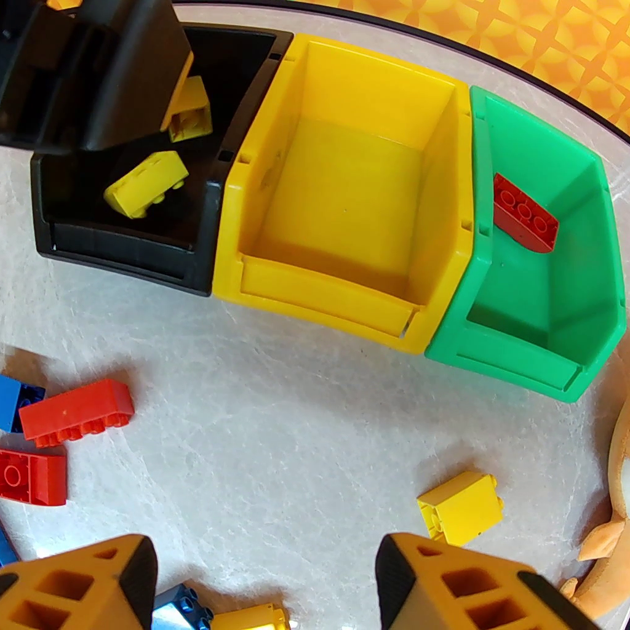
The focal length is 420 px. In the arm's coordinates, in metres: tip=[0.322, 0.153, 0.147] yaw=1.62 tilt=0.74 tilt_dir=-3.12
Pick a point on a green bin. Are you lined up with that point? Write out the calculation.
Green bin: pixel (534, 295)
Spot straight below the gripper: (255, 490)
Offset right in the image ≈ 0.203 m
Offset up in the image ≈ 0.117 m
Image right, in the arm's axes = (cos(yaw), sin(yaw)) = (cos(1.62), sin(1.62)) = (-0.049, 0.999)
Image up, in the arm's axes = (-sin(yaw), cos(yaw)) = (-0.999, -0.049)
Move = offset right · image right + offset up · image up = 0.203 · (-0.049, 0.999) + 0.117 · (-0.999, -0.049) = (-0.127, 0.197) m
New position = tip + move = (0.322, 0.153) + (-0.127, 0.197) = (0.195, 0.350) m
Length of the move = √((-0.127)² + 0.197²) = 0.234 m
Lined up (within 0.02 m)? 0.234 ≥ 0.02, so no
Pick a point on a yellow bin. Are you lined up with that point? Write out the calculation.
Yellow bin: pixel (345, 184)
Spot straight below the gripper: (255, 490)
Offset right in the image ≈ 0.063 m
Offset up in the image ≈ 0.195 m
Image right, in the arm's axes = (cos(yaw), sin(yaw)) = (cos(1.62), sin(1.62)) = (-0.049, 0.999)
Image up, in the arm's axes = (-sin(yaw), cos(yaw)) = (-0.999, -0.049)
Move = offset right · image right + offset up · image up = 0.063 · (-0.049, 0.999) + 0.195 · (-0.999, -0.049) = (-0.198, 0.053) m
New position = tip + move = (0.322, 0.153) + (-0.198, 0.053) = (0.124, 0.206) m
Length of the move = √((-0.198)² + 0.053²) = 0.205 m
Lined up (within 0.02 m)? 0.205 ≥ 0.02, so no
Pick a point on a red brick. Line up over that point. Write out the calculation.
Red brick: pixel (526, 211)
Spot straight below the gripper: (255, 490)
Offset right in the image ≈ 0.199 m
Offset up in the image ≈ 0.175 m
Image right, in the arm's axes = (cos(yaw), sin(yaw)) = (cos(1.62), sin(1.62)) = (-0.049, 0.999)
Image up, in the arm's axes = (-sin(yaw), cos(yaw)) = (-0.999, -0.049)
Move = offset right · image right + offset up · image up = 0.199 · (-0.049, 0.999) + 0.175 · (-0.999, -0.049) = (-0.185, 0.190) m
New position = tip + move = (0.322, 0.153) + (-0.185, 0.190) = (0.137, 0.343) m
Length of the move = √((-0.185)² + 0.190²) = 0.265 m
Already lined up (within 0.02 m)? 0.265 ≥ 0.02, so no
